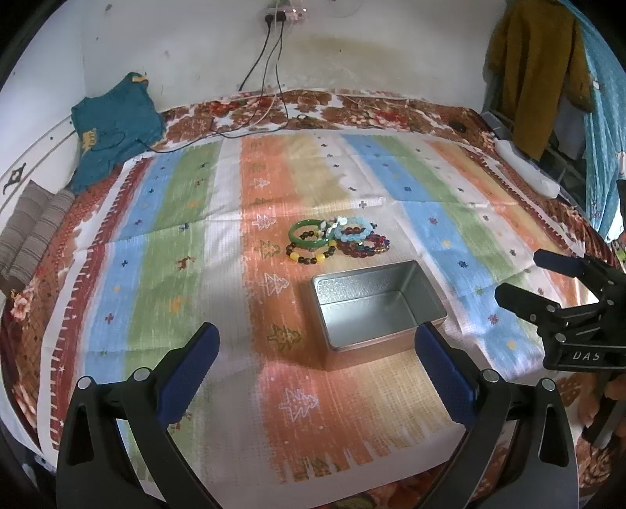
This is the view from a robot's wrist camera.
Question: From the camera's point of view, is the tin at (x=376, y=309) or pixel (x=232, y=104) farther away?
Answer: pixel (x=232, y=104)

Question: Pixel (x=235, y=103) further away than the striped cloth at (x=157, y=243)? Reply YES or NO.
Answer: YES

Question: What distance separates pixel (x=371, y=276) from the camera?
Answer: ~11.5 inches

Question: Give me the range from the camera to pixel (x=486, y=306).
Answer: ~12.6 inches

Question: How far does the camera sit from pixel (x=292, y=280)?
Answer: ~13.3 inches

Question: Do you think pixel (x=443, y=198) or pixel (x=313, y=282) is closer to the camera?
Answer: pixel (x=313, y=282)

